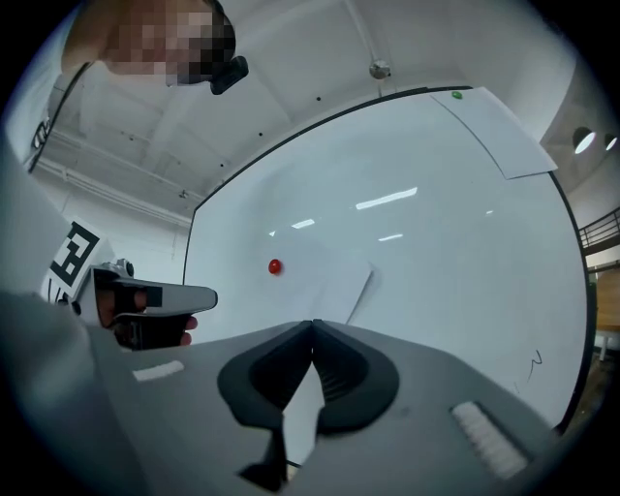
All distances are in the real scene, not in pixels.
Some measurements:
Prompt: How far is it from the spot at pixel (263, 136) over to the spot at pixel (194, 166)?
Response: 1.570m

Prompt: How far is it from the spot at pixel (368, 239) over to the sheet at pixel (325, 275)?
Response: 0.089m

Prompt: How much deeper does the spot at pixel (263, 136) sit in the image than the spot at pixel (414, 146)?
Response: 1.891m

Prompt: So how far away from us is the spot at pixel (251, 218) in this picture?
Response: 0.359m

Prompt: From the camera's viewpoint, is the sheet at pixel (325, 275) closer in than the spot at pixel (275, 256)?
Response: Yes

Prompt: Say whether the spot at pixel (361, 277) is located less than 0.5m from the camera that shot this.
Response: Yes

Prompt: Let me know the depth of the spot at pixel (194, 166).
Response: 2.267m

